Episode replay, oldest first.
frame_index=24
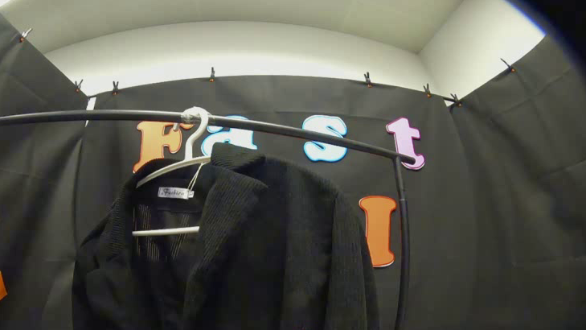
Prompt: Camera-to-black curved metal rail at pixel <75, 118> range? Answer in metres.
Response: 0.29 m or so.

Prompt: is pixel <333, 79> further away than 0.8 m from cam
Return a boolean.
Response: true

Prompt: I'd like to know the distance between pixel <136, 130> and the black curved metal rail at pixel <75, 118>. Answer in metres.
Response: Just about 0.98 m.

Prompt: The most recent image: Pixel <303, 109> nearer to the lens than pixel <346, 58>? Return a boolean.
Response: true

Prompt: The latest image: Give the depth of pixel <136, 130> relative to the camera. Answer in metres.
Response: Around 1.15 m.

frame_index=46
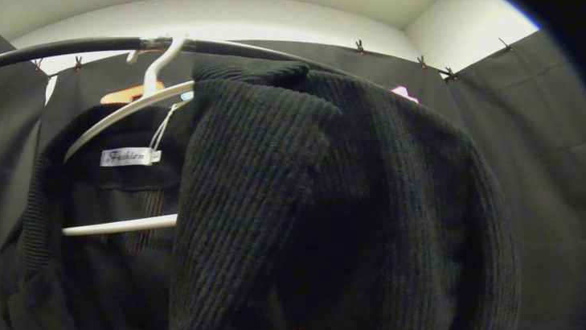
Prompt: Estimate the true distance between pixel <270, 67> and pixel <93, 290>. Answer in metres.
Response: The distance is about 0.23 m.

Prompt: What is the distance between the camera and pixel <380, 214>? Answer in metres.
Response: It's roughly 0.11 m from the lens.

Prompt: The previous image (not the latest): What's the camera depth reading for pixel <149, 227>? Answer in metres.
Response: Roughly 0.32 m from the viewpoint.

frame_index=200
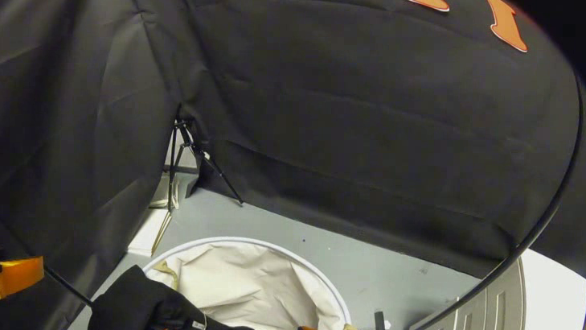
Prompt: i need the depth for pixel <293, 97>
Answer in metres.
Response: I'd estimate 0.86 m.

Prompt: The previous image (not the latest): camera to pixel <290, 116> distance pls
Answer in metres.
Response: Looks like 0.10 m.

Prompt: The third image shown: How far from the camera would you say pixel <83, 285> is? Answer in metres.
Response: It's 0.74 m away.

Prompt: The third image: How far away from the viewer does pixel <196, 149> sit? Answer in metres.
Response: The depth is 0.96 m.

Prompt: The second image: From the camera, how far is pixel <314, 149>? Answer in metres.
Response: Its depth is about 0.09 m.

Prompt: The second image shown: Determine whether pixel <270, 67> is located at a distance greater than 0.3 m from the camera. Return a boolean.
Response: false

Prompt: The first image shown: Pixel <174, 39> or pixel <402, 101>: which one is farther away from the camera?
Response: It would be pixel <174, 39>.

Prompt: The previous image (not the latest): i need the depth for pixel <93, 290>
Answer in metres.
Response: Roughly 0.14 m.

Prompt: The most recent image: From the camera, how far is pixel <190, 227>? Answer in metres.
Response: 0.93 m, roughly.

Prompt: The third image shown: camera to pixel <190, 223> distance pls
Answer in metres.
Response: It's 0.94 m away.

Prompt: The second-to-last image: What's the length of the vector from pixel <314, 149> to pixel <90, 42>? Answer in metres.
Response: About 0.24 m, straight-line.

